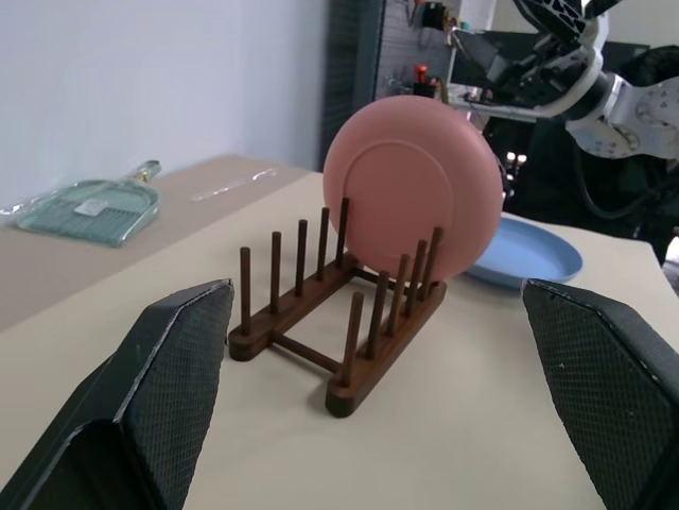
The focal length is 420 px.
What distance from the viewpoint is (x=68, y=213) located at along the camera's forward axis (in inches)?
20.74

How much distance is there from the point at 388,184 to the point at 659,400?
0.355 meters

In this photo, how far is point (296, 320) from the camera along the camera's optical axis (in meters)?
0.387

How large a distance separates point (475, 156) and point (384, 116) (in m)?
0.090

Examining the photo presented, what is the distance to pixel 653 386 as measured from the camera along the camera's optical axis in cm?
6.1

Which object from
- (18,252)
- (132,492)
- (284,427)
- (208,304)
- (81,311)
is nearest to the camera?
(132,492)

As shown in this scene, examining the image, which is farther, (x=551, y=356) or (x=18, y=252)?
(x=18, y=252)

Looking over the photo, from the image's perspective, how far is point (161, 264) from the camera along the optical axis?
46.6cm

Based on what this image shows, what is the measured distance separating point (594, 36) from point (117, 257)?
52.5 centimetres

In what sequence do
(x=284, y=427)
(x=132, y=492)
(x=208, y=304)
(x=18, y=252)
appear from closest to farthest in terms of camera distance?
(x=132, y=492) < (x=208, y=304) < (x=284, y=427) < (x=18, y=252)

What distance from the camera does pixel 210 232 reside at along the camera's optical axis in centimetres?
54.9

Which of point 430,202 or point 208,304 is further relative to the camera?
point 430,202

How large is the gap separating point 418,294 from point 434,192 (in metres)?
0.101

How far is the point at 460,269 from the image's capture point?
411mm

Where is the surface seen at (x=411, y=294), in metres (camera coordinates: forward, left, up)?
(0.397, -0.068, -0.033)

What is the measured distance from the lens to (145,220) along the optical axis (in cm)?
54.3

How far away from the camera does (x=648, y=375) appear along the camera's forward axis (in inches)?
2.44

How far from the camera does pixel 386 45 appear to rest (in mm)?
1112

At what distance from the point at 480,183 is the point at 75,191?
1.702ft

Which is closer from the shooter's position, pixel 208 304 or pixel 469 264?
pixel 208 304

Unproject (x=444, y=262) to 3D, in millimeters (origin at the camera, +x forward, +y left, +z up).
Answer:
(404, -101, -3)

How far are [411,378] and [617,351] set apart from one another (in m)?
0.287

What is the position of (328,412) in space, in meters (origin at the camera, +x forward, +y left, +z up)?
(0.302, 0.007, -0.109)
